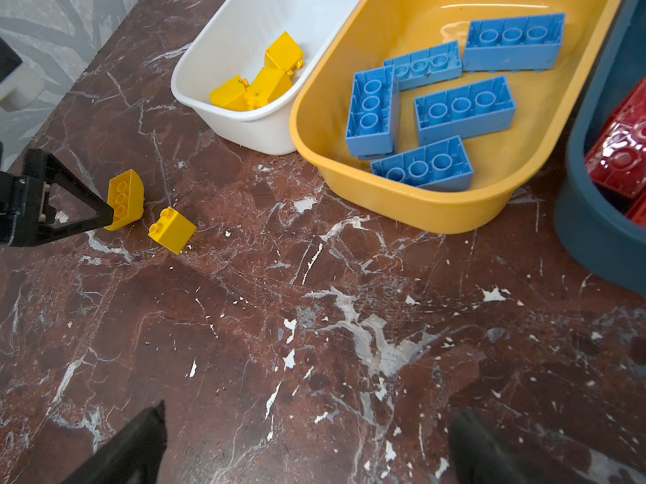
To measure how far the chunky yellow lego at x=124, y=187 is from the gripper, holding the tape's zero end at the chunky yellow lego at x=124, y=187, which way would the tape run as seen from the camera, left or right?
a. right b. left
a
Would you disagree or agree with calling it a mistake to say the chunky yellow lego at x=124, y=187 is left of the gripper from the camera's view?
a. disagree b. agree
a
